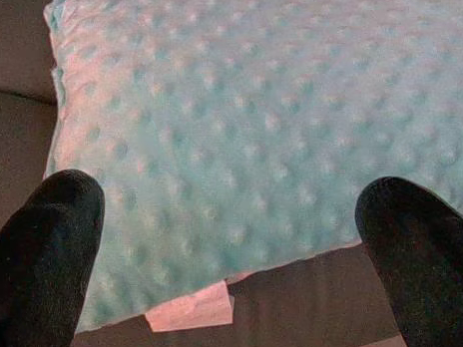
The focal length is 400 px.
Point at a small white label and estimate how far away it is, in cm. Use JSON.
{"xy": [192, 307], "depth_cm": 21.1}
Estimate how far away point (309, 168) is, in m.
0.205
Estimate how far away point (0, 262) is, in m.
0.065
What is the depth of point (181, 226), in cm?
18.7
